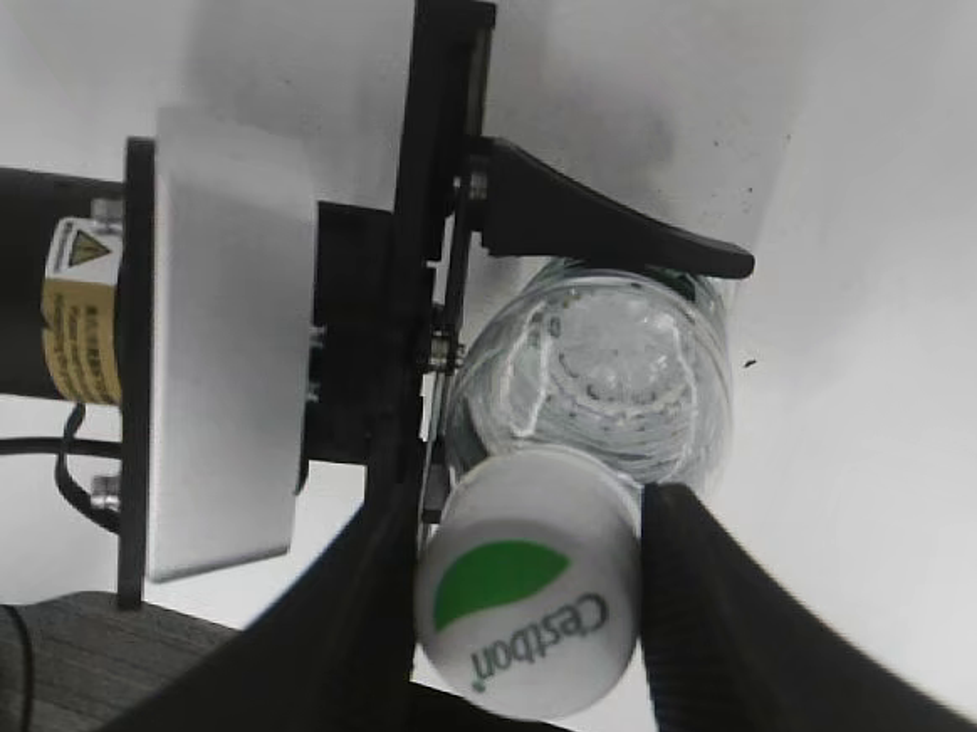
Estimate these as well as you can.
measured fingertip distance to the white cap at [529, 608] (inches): 0.6
